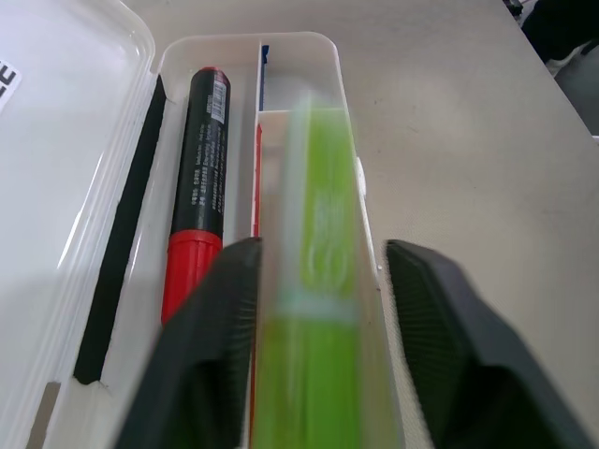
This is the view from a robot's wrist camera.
depth to the red marker @ (198, 187): 5 in
the surface at (118, 108)/the surface at (420, 276) closer to camera: the surface at (420, 276)
the surface at (235, 427) camera depth: 3 in
